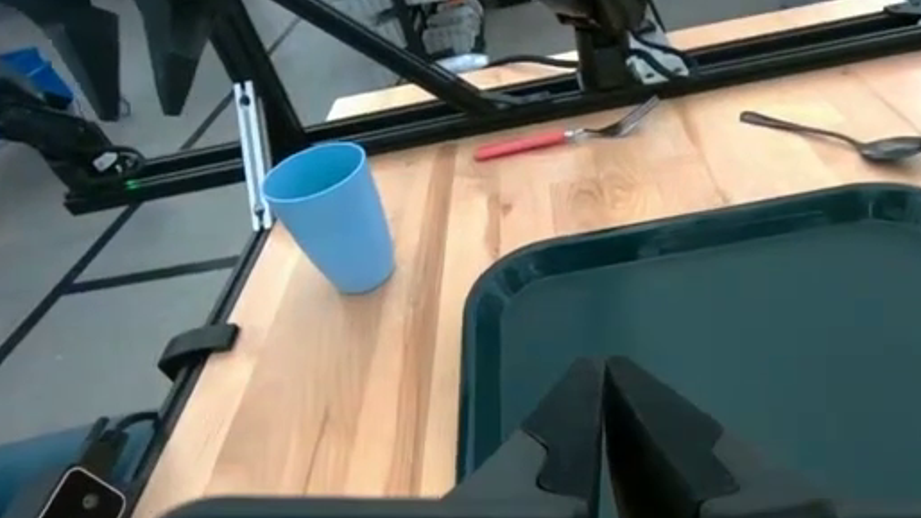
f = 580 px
Is less or more of the cup found on the photo's left half than on its right half?
A. more B. less
A. more
Suppose a hand presses on the camera-view left side of the cup and shoves it sideways; will the cup go away from the gripper or toward the gripper?
A. toward the gripper B. away from the gripper
A. toward the gripper
